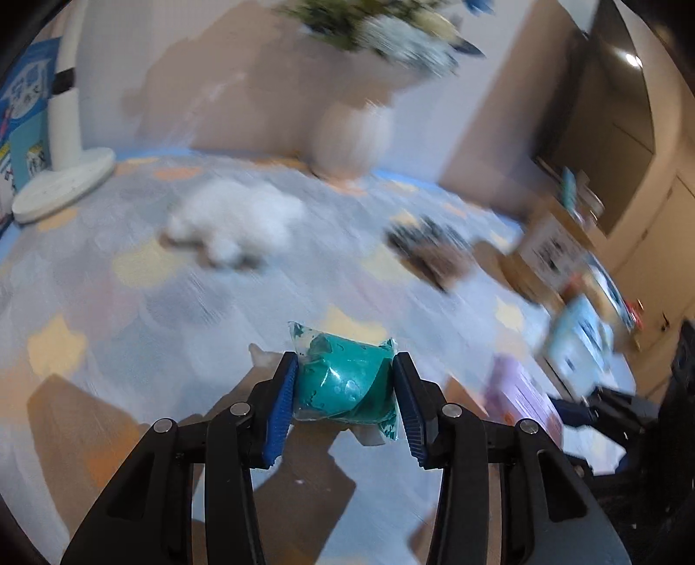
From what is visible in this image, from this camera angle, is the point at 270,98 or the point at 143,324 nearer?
the point at 143,324

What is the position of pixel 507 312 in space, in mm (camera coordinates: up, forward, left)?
(-24, 250, -175)

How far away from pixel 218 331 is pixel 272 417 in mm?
80

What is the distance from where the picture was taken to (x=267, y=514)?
0.084 m

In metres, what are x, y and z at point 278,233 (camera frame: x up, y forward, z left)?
(0.036, 0.162, 0.042)

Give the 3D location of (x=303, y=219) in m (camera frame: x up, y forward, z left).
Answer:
(0.063, 0.231, 0.037)

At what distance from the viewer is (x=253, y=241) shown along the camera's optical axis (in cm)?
15.5

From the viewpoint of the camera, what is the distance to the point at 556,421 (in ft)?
0.381

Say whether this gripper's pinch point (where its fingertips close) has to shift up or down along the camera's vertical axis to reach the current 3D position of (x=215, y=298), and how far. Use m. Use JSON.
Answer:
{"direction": "up", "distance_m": 0.030}

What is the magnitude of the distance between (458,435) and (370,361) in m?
0.053

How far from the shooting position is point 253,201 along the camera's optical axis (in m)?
0.163

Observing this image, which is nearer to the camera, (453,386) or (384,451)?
(384,451)

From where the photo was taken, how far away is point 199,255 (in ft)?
0.542

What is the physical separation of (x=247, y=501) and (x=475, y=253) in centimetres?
33.9

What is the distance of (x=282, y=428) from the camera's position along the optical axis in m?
0.084

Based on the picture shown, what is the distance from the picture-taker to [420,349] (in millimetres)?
178

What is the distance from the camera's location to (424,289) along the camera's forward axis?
22.3 cm

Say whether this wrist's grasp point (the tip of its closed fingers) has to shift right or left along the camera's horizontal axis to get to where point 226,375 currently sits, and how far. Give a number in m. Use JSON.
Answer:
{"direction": "left", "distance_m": 0.060}

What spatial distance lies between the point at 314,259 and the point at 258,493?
16.2 centimetres

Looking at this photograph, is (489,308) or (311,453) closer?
(311,453)

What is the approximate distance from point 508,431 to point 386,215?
0.837ft

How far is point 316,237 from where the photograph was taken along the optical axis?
22.0 centimetres

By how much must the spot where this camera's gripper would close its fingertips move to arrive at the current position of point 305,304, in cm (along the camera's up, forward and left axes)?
(2.6, 4.0, 2.5)

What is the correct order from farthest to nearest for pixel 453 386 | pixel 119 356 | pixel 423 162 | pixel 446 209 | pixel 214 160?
pixel 423 162 > pixel 446 209 > pixel 214 160 > pixel 453 386 > pixel 119 356

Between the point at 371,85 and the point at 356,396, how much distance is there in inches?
11.63

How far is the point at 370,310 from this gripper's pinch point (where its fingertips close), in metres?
0.062

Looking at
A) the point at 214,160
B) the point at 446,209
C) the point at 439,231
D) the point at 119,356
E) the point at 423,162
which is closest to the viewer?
the point at 119,356
